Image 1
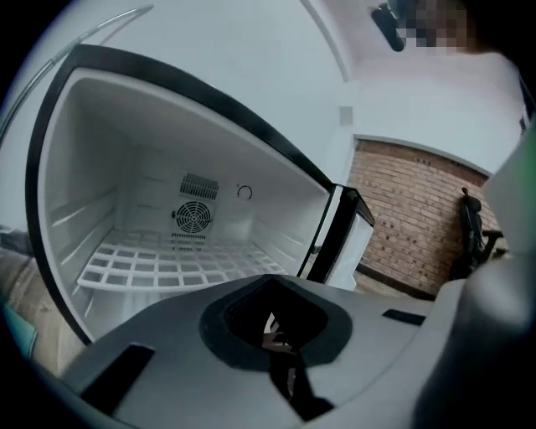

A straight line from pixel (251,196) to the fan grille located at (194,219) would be 17 cm long.
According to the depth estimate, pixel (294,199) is 29 cm from the camera.
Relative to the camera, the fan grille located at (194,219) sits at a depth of 28 cm.
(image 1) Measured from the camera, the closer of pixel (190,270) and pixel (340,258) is pixel (190,270).
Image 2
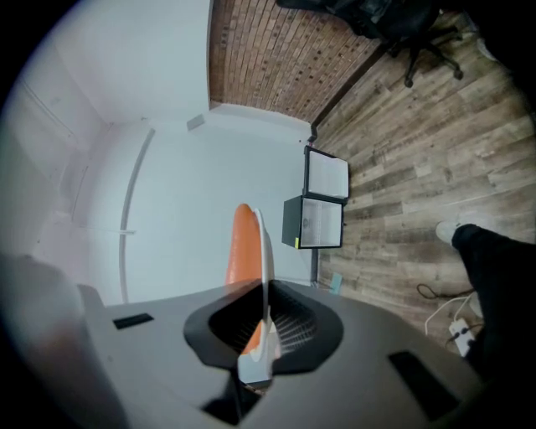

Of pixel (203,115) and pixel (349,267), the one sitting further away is pixel (203,115).
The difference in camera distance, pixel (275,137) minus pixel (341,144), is 36 cm.
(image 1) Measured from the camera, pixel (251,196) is 37 cm away.
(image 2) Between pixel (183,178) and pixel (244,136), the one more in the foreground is pixel (183,178).
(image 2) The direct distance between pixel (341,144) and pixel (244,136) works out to 109 cm.
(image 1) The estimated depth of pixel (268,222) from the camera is 34 cm.
